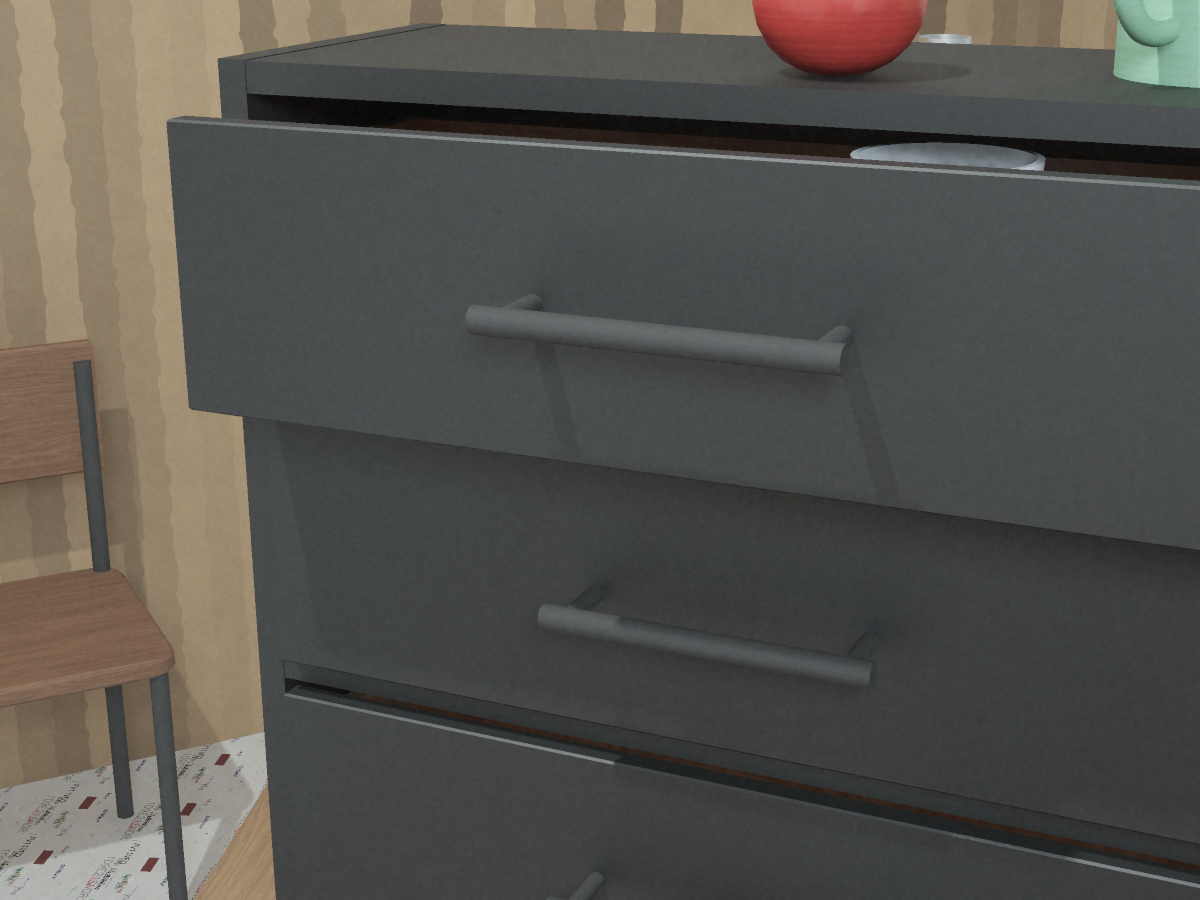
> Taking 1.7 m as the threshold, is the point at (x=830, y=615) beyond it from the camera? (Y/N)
N.
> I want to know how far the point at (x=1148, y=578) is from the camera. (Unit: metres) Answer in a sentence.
The point at (x=1148, y=578) sits about 0.678 m away.
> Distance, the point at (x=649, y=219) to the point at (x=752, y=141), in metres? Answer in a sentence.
They're about 0.184 m apart.
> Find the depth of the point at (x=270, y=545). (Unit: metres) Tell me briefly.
Around 0.861 m.
